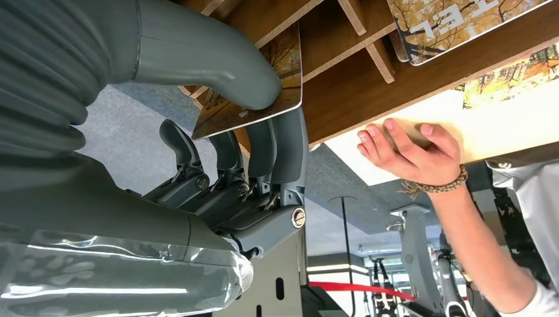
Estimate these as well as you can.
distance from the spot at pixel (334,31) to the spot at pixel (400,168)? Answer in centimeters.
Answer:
About 31.3cm.
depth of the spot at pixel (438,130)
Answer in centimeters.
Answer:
About 36.8cm.
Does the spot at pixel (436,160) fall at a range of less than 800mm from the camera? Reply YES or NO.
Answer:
YES.
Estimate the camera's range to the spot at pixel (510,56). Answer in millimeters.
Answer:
About 105mm.
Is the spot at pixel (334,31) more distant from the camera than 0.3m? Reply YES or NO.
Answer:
NO.
